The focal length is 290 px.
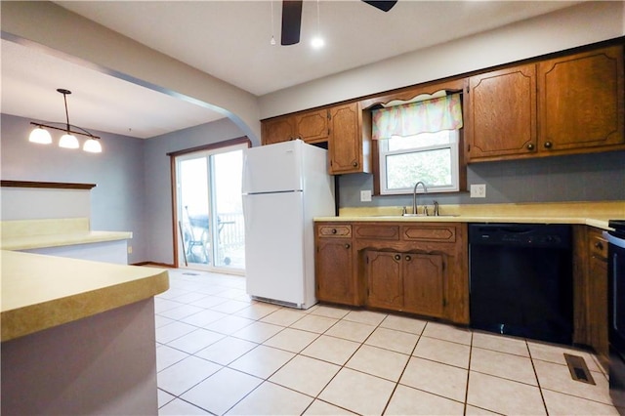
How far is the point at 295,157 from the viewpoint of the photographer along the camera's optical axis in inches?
110

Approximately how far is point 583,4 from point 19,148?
6.46 m

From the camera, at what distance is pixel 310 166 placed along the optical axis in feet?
9.61

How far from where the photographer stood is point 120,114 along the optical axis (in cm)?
424

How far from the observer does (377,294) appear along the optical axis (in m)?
2.66

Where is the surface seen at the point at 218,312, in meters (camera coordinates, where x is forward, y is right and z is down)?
(2.84, -0.93, 1.03)

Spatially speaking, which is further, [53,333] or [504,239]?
[504,239]

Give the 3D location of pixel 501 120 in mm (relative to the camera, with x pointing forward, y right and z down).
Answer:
(2363, 1544, -714)

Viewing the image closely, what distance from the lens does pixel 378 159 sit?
10.3 feet

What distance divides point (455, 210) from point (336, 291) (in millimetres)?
1384

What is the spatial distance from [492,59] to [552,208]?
1327 millimetres

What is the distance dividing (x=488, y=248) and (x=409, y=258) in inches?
23.4

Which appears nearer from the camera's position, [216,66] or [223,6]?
[223,6]

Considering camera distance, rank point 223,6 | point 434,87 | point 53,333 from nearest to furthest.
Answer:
point 53,333, point 223,6, point 434,87

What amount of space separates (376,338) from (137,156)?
548 centimetres

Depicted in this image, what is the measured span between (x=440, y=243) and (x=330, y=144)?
152cm

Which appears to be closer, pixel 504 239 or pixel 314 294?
pixel 504 239

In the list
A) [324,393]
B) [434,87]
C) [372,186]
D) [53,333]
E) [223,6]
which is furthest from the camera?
[372,186]

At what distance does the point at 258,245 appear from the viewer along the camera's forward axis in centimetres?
305

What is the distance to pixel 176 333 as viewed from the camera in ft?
7.88

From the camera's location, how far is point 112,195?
16.9 ft

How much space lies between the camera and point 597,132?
2074mm

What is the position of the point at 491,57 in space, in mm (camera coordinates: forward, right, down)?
(2393, 1483, -1248)
